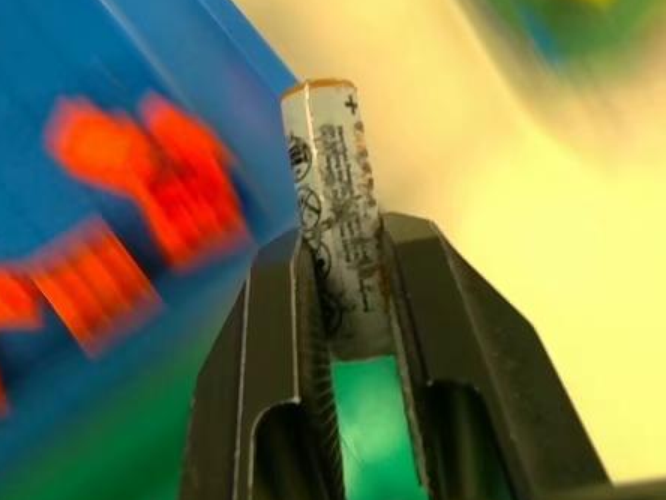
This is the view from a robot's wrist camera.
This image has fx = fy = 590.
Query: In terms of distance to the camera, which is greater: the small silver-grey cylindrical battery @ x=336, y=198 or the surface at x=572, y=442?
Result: the small silver-grey cylindrical battery @ x=336, y=198
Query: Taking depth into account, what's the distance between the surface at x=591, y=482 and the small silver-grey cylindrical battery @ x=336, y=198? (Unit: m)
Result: 0.052 m
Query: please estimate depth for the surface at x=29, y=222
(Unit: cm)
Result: 19.6 cm
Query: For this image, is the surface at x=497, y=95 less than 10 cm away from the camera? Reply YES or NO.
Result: NO
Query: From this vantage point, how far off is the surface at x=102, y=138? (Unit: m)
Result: 0.209 m
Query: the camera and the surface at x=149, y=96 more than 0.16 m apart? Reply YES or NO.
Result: YES
